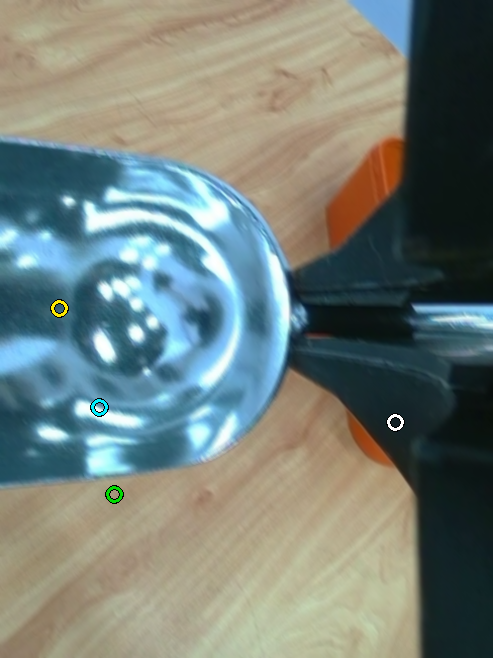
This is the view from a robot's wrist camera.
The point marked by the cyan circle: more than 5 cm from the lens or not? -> Yes
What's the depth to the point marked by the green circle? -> About 27.7 cm
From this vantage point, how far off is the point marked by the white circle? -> About 8.4 cm
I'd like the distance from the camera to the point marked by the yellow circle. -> About 10.5 cm
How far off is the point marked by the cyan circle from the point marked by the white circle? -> About 5.0 cm
